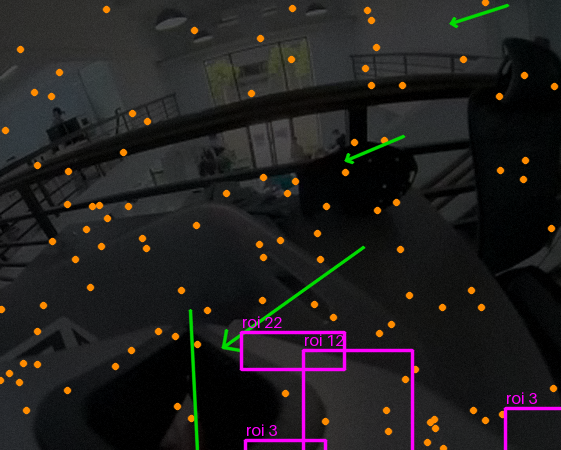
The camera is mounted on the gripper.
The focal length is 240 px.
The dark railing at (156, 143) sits 677 mm from the camera.
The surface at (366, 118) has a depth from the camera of 708 mm.
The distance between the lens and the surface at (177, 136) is 671 mm.
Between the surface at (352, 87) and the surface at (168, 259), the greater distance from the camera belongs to the surface at (352, 87).
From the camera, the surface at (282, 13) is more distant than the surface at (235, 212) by 4536 mm.
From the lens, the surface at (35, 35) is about 1372 mm away.
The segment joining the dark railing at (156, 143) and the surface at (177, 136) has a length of 82 mm.
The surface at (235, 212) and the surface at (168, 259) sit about 88 mm from each other.
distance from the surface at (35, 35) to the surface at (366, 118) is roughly 3891 mm
